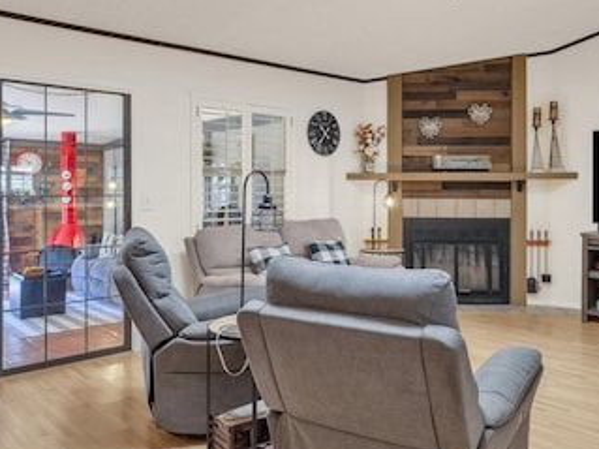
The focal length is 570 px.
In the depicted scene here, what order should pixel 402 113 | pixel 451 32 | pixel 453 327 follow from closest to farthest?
pixel 453 327 → pixel 451 32 → pixel 402 113

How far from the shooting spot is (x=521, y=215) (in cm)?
613

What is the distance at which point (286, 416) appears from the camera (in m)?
2.15

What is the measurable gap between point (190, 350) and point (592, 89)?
488 centimetres

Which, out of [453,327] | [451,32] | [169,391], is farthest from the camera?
[451,32]

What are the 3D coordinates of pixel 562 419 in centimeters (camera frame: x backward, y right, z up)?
(-333, 151, -111)

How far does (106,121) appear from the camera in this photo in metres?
4.67

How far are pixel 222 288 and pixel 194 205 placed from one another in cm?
88

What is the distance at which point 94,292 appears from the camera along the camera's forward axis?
470cm

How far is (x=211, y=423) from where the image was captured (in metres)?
2.71

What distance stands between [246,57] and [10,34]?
2.14 metres

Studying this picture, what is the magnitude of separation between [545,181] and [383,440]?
4.94 m

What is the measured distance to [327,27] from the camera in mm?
4936

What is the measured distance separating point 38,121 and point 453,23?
3595 mm

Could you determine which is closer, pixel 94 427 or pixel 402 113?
pixel 94 427

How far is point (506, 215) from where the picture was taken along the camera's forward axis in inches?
244

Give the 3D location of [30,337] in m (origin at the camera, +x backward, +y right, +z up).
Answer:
(-4.40, -2.01, -0.83)

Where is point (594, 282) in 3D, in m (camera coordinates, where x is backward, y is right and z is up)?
(-5.73, 2.96, -0.57)

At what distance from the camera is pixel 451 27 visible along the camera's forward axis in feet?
16.9

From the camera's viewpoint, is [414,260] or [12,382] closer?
[12,382]

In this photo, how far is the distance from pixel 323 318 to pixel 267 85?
14.3 ft

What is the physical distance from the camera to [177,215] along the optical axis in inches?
201
